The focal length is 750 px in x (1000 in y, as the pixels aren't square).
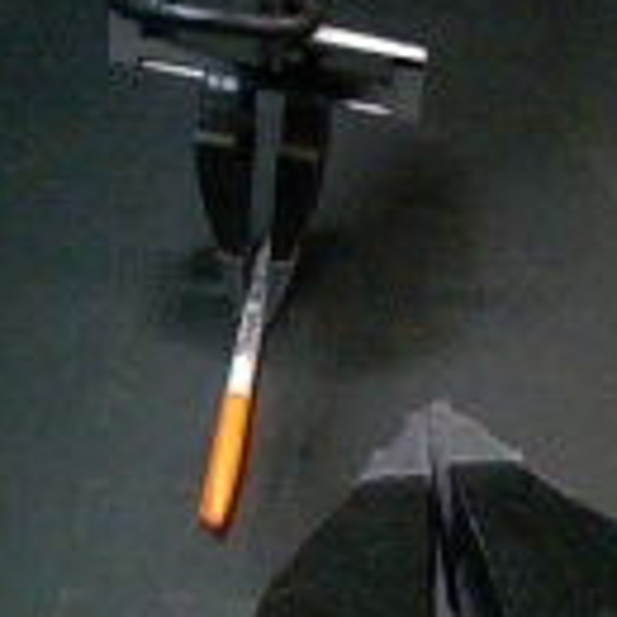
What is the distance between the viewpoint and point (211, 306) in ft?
1.346

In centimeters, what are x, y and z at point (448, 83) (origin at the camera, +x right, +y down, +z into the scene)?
(9.7, -11.7, 51.1)

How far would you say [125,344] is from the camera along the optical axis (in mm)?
399

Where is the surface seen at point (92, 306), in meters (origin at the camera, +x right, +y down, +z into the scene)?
(-0.113, -0.001, 0.415)

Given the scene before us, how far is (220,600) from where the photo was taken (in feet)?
1.051

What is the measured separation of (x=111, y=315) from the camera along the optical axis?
0.410 m

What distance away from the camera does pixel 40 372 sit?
39.3 cm

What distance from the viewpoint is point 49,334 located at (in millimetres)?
406

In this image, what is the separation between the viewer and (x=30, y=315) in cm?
41.4

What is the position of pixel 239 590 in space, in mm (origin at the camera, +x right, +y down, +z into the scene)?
(-29, 91, 322)

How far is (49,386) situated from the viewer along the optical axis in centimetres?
38.8

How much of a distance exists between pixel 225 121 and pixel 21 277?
0.154m

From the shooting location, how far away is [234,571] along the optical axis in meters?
0.327
